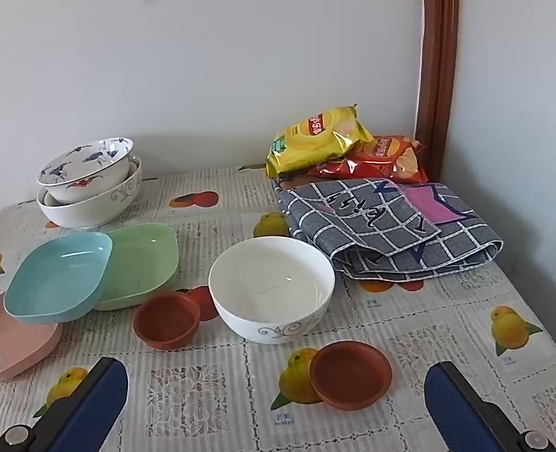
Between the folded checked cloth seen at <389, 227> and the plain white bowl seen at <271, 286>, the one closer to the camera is the plain white bowl.
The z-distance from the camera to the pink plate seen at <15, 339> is 33.3 cm.
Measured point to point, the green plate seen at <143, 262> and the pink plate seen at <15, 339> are 20.7 cm apart.
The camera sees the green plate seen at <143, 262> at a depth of 45.0 cm.
